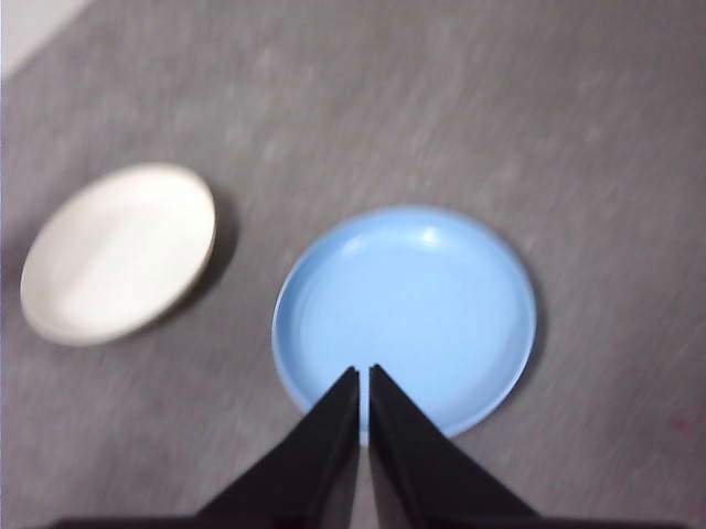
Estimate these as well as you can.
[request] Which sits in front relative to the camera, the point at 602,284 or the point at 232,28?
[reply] the point at 602,284
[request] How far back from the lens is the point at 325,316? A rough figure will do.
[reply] roughly 41 centimeters
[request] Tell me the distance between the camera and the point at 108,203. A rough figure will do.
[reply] roughly 53 centimeters
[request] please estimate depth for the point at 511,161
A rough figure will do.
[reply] roughly 47 centimeters
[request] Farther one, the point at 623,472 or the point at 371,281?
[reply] the point at 371,281
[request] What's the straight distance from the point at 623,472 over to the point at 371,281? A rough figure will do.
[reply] roughly 22 centimeters
